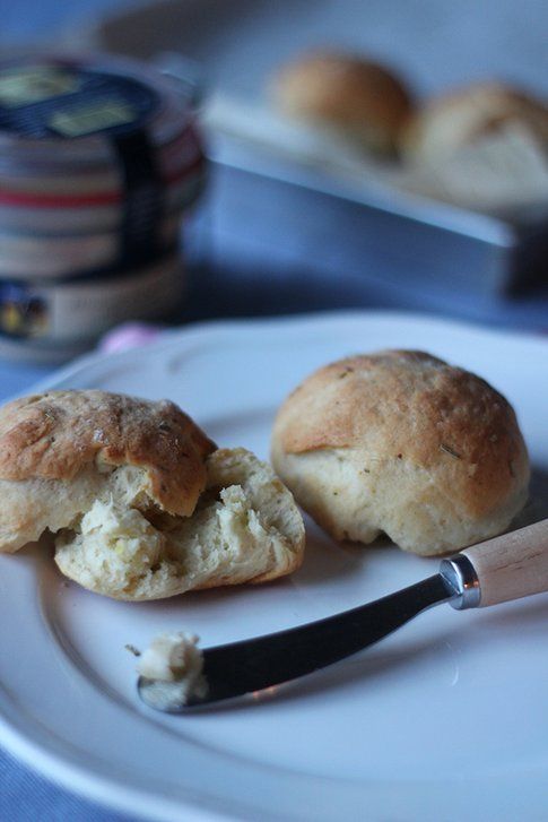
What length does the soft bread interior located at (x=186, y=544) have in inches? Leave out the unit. 2.4
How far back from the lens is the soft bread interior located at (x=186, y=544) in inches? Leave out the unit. 15.7
